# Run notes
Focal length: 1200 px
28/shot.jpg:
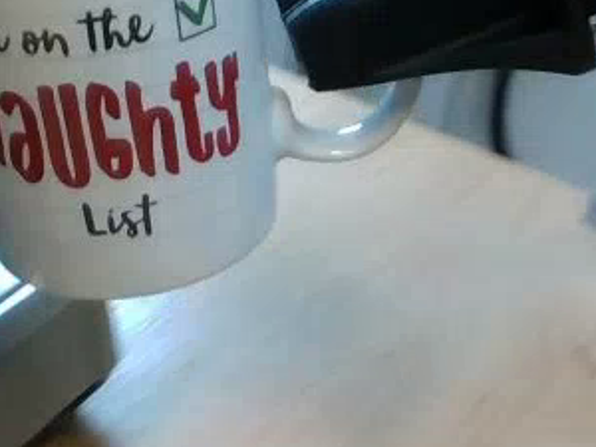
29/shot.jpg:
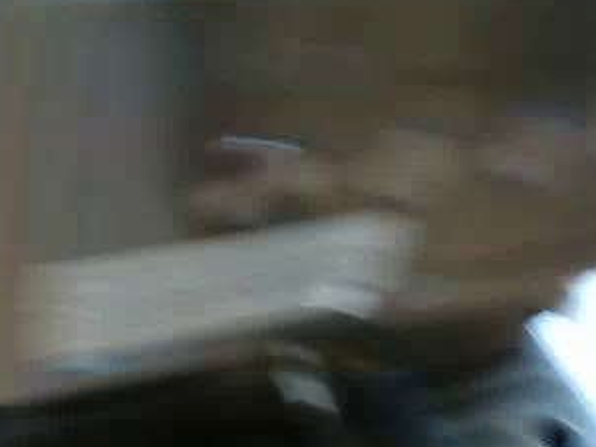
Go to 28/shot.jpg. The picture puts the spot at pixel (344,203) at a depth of 600 millimeters.
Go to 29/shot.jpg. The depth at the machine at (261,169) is 201 millimeters.
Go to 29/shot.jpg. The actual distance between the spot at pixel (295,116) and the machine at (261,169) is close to 11 millimeters.
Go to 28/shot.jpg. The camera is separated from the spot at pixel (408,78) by 320 millimeters.
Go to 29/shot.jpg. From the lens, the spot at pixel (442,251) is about 242 millimeters away.
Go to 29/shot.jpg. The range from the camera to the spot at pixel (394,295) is 245 millimeters.
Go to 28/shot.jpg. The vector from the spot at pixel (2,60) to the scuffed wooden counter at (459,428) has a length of 257 millimeters.
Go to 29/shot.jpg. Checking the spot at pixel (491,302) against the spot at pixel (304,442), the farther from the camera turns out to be the spot at pixel (304,442).
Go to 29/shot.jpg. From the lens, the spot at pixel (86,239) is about 194 millimeters away.
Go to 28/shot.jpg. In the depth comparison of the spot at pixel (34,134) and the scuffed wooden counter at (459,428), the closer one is the spot at pixel (34,134).
